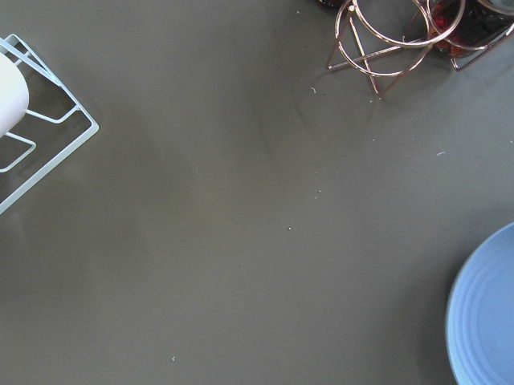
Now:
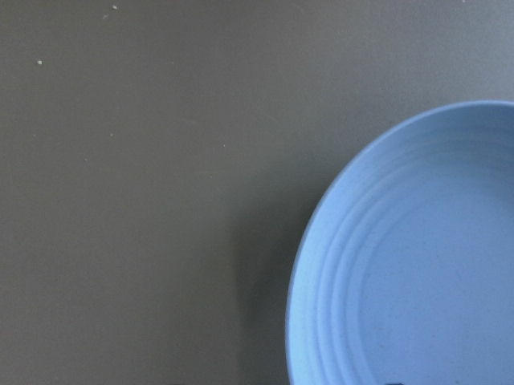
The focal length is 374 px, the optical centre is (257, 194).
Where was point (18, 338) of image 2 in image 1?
[306, 362]
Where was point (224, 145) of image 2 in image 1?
[386, 253]
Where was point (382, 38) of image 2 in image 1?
[460, 181]
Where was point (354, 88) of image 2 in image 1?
[449, 212]
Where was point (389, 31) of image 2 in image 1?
[464, 177]
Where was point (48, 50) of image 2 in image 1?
[292, 220]
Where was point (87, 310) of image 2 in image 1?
[335, 345]
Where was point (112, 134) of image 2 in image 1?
[330, 257]
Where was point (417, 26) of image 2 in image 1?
[479, 171]
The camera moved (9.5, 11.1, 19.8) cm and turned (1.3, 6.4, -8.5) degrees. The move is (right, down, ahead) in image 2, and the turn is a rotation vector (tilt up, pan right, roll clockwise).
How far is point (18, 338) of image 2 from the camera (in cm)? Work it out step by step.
Same point in image 1: (306, 362)
Lens distortion: small
Without the rotation = (306, 362) rotated by (-1.3, -6.4, 8.5) degrees = (238, 374)
Shift in x = 238 - 18 = 220 px
Pixels from centre = 238 - 257 = -19 px
Depth = (focal length * move right - pixels from centre * move ahead) / shift = (374 * 9.5 - (-19) * 19.8) / 220 = (3553 - (-376.2)) / 220 = 3929.2 / 220 = 17.9 cm
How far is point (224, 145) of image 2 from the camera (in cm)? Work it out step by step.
Same point in image 1: (386, 253)
Lens distortion: small
Without the rotation = (386, 253) rotated by (-1.3, -6.4, 8.5) degrees = (331, 275)
Shift in y = 275 - 145 = 130 px
Pixels from centre = 275 - 194 = 81 px
Depth = (focal length * move down - pixels from centre * move ahead) / shift = (374 * 11.1 - 81 * 19.8) / 130 = (4151.4 - 1603.8) / 130 = 2547.6 / 130 = 19.6 cm
